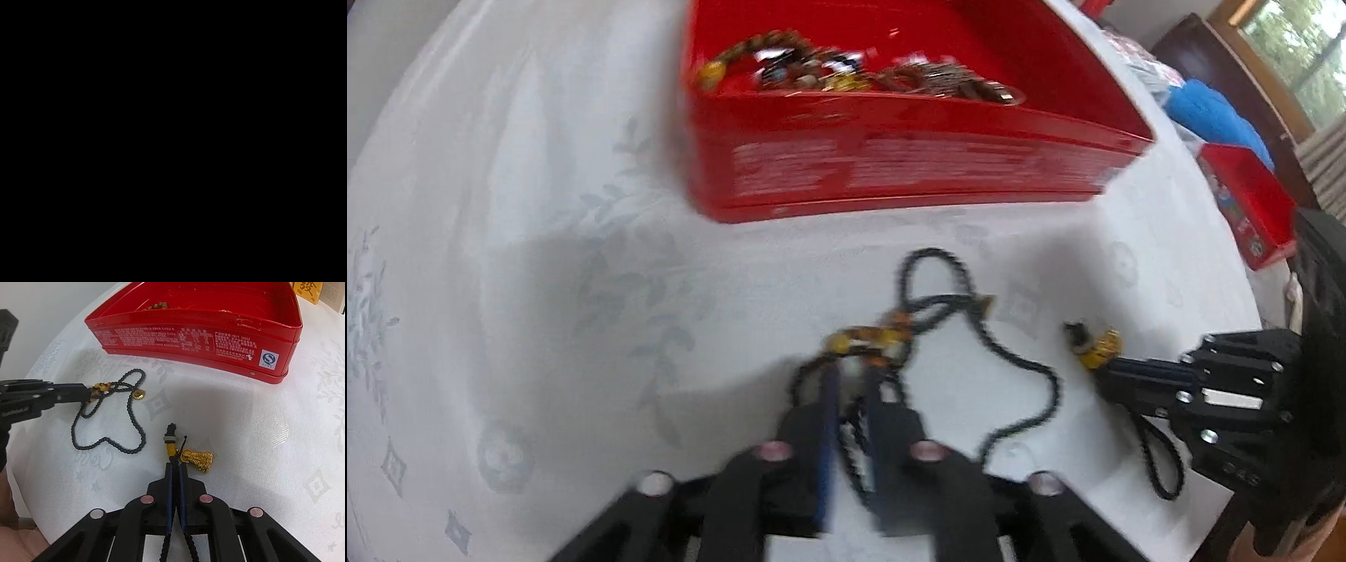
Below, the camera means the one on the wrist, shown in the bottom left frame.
Operator: Estimate the camera's range to the gold pendant at (198,458). Use a full sentence.
Robot: In this image, the depth of the gold pendant at (198,458) is roughly 121 mm.
Operator: which of the red tin at (228,342) and the surface at (166,389) does the camera see from farther away
Use a full sentence.
Robot: Ranking the red tin at (228,342) and the surface at (166,389) by depth, the farther comes out as the surface at (166,389).
Operator: Can you tell how far the surface at (222,408) is from the camera? Use a full sentence.
Robot: The surface at (222,408) is at a depth of 137 mm.
Operator: Which is farther from the spot the photo was taken from, the surface at (159,354) or the surface at (158,512)? Use a full sentence.
Robot: Seen from the camera, of the surface at (159,354) and the surface at (158,512) the further one is the surface at (159,354).
Operator: What distance is the surface at (309,364) from the camera at? Use a full sentence.
Robot: Along the camera's viewing axis, the surface at (309,364) is 128 mm out.
Operator: Assess if the surface at (110,339) is at a larger distance from the camera than the surface at (296,443).
Robot: yes
